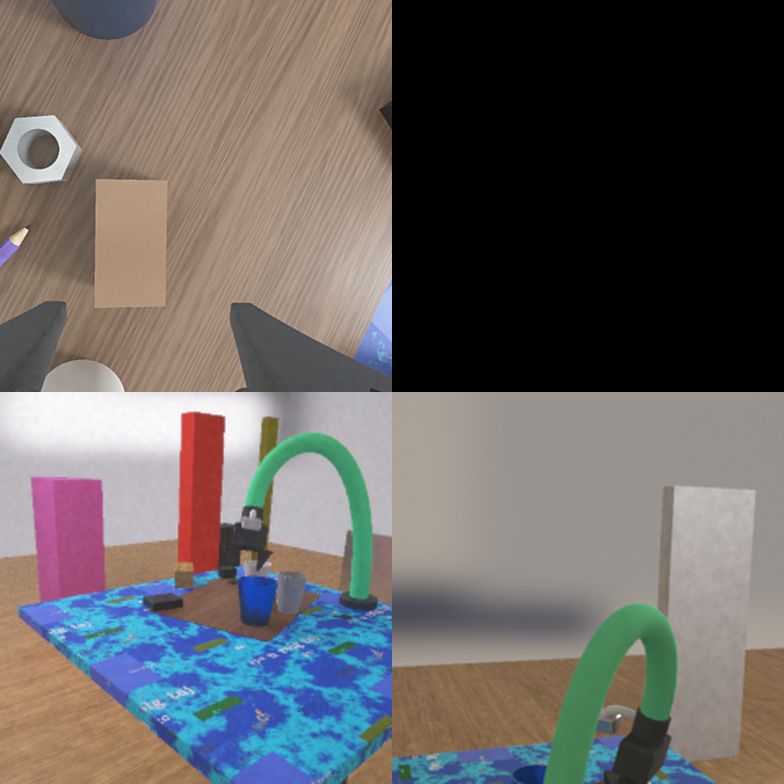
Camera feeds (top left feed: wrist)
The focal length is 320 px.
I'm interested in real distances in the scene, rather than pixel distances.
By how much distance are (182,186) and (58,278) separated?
0.282 feet

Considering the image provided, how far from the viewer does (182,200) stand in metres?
0.184

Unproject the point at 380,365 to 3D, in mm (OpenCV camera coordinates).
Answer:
(115, 106, 211)

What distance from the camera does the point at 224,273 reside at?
189mm

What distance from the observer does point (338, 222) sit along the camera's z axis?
7.94 inches

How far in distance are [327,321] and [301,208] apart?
0.232 feet

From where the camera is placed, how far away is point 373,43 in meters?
0.204

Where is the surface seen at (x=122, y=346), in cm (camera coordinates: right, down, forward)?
(-4.2, 8.5, 17.9)

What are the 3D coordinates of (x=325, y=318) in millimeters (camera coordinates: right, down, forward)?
(78, 74, 201)

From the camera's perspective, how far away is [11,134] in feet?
0.493

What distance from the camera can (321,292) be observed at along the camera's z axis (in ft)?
0.657

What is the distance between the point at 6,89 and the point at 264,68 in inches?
5.72

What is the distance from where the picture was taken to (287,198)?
195 millimetres

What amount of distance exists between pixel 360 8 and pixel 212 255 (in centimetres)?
17.3

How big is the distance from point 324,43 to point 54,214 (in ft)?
0.610

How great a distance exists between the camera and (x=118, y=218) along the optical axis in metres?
0.148

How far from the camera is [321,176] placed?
19.9cm
